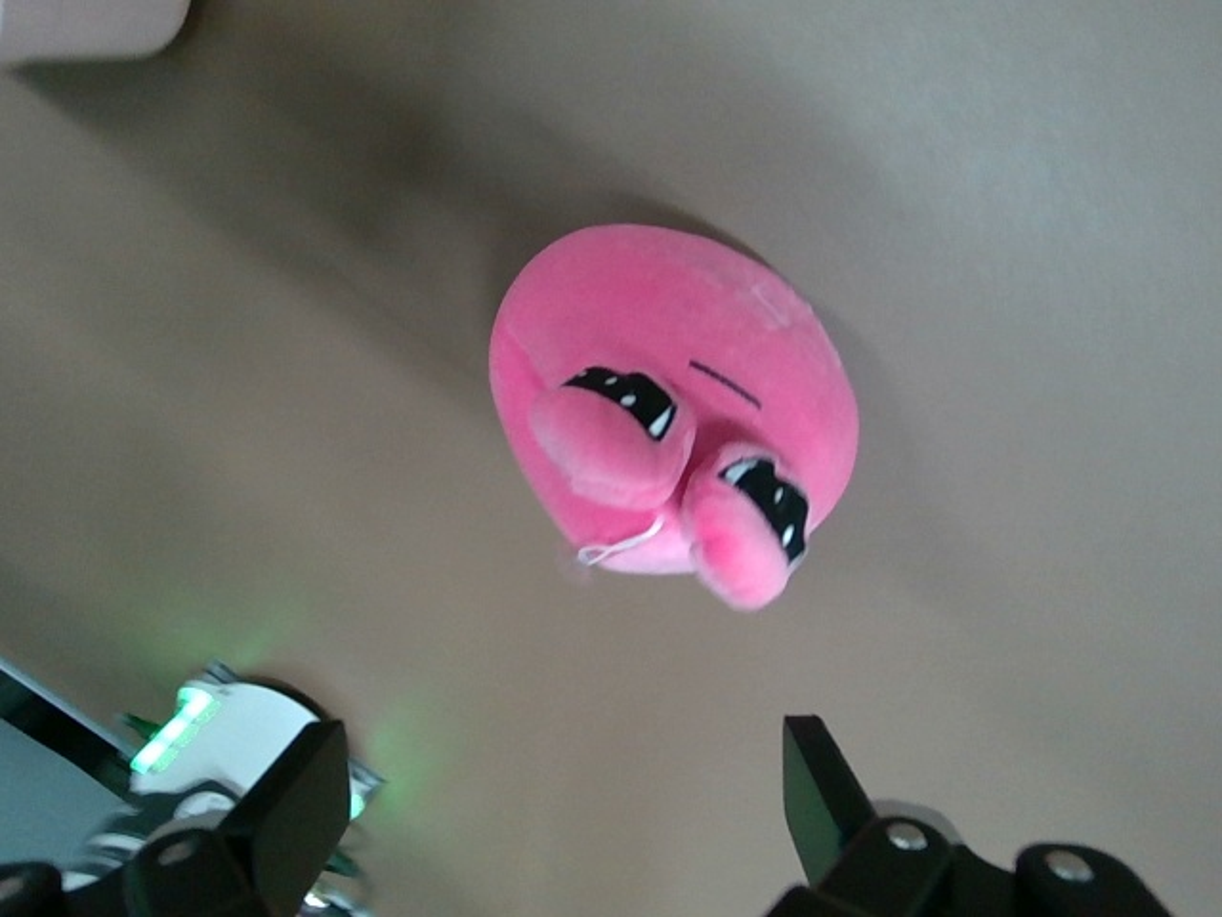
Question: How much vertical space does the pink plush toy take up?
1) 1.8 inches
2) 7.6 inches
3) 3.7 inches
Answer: 2

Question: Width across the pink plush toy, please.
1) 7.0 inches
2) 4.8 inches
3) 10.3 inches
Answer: 1

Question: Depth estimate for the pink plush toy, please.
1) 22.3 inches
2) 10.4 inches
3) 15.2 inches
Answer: 2

